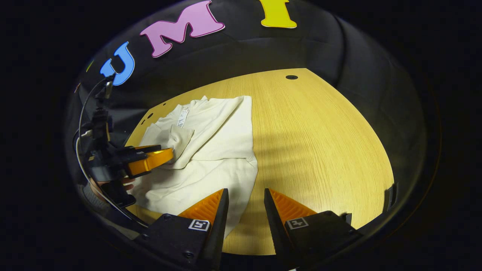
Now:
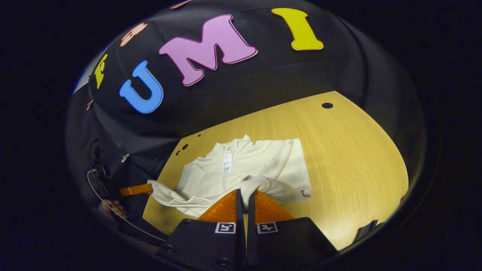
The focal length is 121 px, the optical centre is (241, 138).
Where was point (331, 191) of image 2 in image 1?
[277, 151]
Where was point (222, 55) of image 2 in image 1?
[191, 31]
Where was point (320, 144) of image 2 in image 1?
[271, 106]
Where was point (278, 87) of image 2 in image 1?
[242, 58]
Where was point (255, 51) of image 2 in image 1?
[222, 26]
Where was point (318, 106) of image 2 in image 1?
[281, 77]
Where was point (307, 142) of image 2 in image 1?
[258, 104]
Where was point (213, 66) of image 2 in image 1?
[181, 39]
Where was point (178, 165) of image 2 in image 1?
[142, 131]
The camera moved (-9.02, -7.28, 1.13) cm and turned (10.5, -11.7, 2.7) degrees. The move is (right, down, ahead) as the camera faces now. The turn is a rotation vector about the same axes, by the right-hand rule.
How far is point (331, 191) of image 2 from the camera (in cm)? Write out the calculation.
Same point in image 1: (277, 151)
Lens distortion: too large to triangulate
Depth by eye ≈ 20.1 cm
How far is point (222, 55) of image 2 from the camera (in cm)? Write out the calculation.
Same point in image 1: (191, 31)
Lens distortion: too large to triangulate
Depth by eye ≈ 37.3 cm
